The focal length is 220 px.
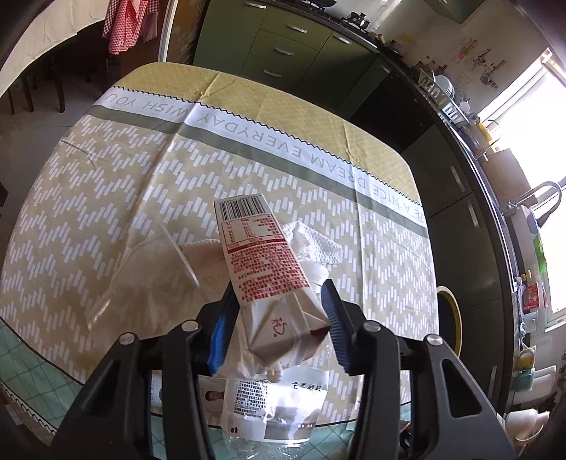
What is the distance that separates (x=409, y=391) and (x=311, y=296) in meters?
0.271

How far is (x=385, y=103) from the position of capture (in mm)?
1075

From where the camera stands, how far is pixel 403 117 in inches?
36.97

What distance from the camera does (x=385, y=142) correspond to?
1083mm

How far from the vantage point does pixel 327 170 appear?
0.937ft

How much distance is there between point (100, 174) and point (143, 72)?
0.227 m

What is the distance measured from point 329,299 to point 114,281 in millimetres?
165

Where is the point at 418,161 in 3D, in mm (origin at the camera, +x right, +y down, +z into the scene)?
(658, -337, 849)

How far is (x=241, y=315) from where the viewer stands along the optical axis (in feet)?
0.299

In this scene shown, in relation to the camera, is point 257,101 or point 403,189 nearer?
point 257,101

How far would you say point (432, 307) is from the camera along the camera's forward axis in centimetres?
27.2

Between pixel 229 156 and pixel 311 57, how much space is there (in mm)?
1582

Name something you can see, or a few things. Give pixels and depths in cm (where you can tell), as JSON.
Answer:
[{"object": "white tissue", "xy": [311, 241], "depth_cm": 22.3}, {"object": "red-and-white carton", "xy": [265, 272], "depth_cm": 10.4}, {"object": "clear plastic bag", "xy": [148, 283]}, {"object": "table", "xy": [105, 170], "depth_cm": 16.4}, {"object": "crushed clear plastic bottle", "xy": [272, 400]}]

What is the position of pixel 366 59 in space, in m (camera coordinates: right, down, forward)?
(0.647, -1.301, 1.159)

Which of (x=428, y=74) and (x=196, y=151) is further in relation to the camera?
(x=428, y=74)

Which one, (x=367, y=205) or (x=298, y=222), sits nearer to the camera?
(x=298, y=222)

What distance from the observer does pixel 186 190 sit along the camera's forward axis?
195 mm

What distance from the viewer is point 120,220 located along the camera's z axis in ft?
0.516
